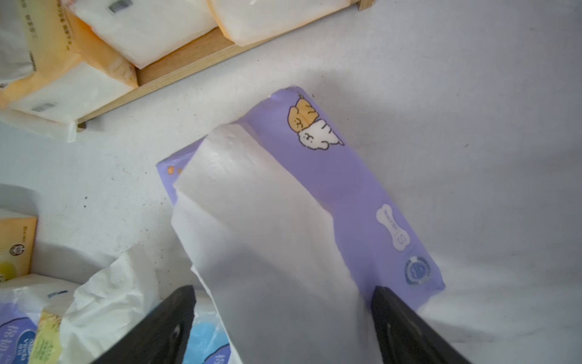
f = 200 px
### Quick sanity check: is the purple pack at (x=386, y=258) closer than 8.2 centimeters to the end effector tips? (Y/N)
Y

